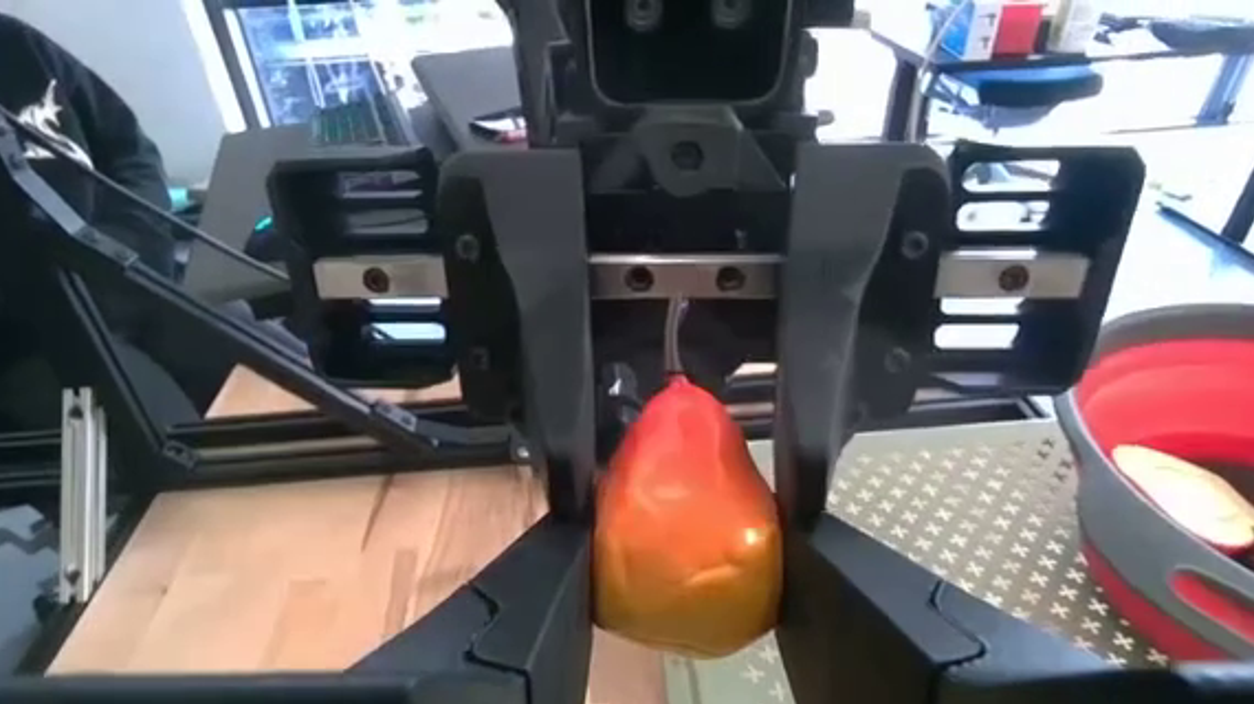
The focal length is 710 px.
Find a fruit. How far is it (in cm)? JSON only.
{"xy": [685, 553], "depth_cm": 8.7}
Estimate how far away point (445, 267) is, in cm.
14.8
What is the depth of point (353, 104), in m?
1.164
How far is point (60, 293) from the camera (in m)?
0.470
